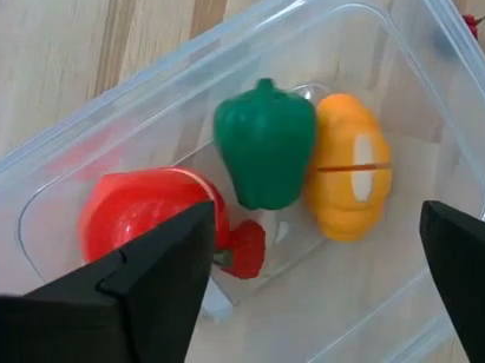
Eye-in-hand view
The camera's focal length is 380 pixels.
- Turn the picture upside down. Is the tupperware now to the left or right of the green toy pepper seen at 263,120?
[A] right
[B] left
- B
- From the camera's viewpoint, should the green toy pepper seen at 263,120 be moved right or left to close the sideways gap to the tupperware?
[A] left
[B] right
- B
